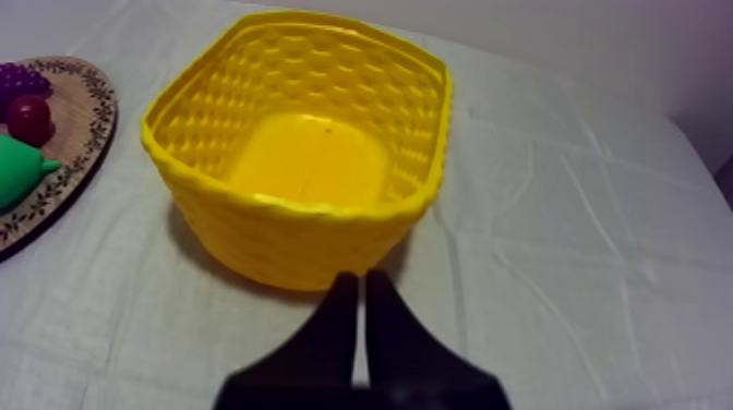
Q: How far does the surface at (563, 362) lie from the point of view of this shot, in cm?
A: 29.2 centimetres.
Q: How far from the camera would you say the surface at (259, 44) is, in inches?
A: 13.3 inches.
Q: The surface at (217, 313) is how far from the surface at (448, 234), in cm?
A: 19.4 centimetres.
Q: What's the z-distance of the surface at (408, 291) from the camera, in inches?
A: 12.1 inches.
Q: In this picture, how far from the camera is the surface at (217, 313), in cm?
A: 25.9 centimetres.
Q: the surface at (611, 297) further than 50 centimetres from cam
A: No.
